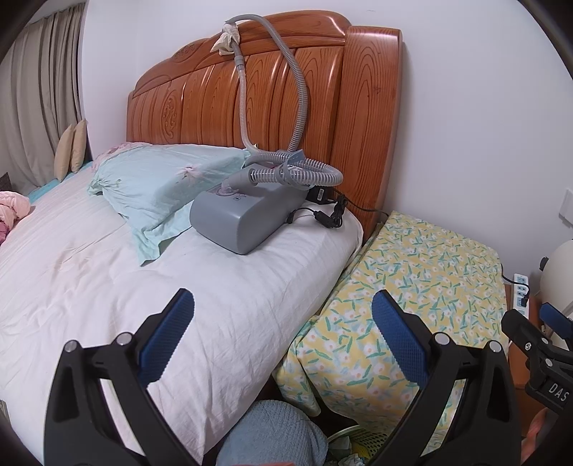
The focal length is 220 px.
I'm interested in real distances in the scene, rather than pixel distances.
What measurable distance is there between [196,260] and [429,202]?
0.631 metres

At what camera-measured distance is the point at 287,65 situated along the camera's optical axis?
1.544 feet

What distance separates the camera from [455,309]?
30.7 centimetres

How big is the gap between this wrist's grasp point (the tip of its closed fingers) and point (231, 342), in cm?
16.8

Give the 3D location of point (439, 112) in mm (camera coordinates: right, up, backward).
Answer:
(418, 321, -411)

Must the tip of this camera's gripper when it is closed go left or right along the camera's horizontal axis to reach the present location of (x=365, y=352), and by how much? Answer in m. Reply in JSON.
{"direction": "right", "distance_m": 0.121}

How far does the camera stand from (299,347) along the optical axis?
0.943 ft

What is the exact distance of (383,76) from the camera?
369 mm

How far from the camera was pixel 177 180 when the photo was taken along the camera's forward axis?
442mm

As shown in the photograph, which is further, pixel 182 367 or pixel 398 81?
pixel 398 81

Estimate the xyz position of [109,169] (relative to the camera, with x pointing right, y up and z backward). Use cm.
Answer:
(-59.0, 21.9, -55.6)

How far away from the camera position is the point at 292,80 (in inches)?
18.44

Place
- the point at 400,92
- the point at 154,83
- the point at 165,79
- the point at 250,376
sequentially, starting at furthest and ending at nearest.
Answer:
the point at 154,83 → the point at 165,79 → the point at 400,92 → the point at 250,376

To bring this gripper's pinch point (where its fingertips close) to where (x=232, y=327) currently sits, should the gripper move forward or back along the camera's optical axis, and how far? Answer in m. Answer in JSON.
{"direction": "forward", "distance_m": 0.130}

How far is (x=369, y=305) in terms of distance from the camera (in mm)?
340

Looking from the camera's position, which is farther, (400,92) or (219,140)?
(219,140)

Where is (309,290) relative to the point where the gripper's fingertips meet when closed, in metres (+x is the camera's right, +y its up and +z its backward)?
(0.044, -0.056, -0.211)

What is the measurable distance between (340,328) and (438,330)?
183mm

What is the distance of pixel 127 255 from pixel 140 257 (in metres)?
0.045

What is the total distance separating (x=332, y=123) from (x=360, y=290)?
0.378 m

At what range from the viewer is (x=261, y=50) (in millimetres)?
505

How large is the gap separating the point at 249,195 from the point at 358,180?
0.282m

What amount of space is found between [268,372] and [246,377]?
4.3cm

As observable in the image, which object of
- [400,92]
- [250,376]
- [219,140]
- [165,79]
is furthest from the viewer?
[165,79]

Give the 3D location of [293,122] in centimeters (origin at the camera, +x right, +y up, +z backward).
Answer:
(2.7, 27.7, -50.3)

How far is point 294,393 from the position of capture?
0.979 feet

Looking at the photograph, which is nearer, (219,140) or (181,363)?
(181,363)
